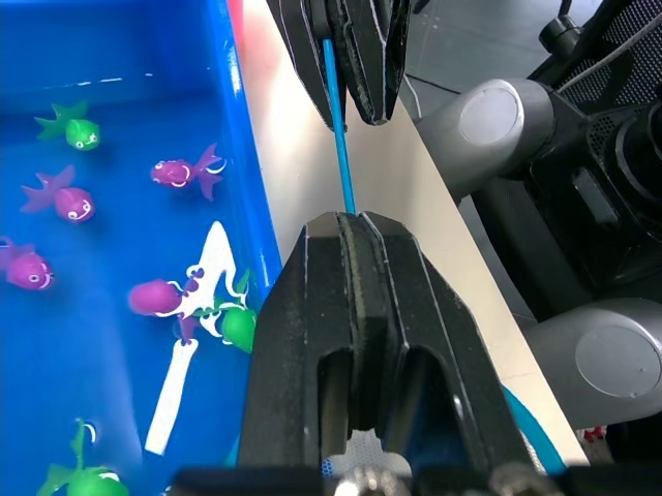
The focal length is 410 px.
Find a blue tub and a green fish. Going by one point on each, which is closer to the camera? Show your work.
Blue tub: pixel (67, 350), depth: about 18.2 cm
Green fish: pixel (81, 131), depth: about 21.2 cm
Depths: 18.2 < 21.2
Answer: blue tub
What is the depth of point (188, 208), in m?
0.213
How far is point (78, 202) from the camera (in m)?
0.201
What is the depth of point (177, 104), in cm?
23.0
